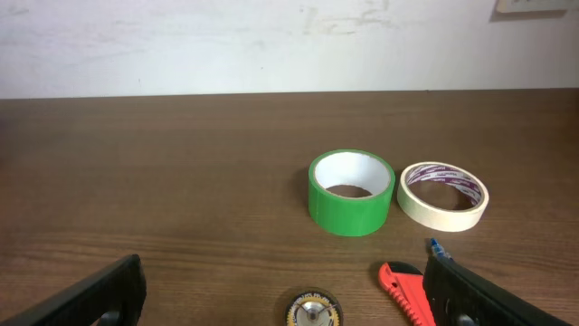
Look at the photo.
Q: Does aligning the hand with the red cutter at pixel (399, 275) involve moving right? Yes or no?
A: Yes.
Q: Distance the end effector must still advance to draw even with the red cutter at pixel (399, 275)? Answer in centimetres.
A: 11.5
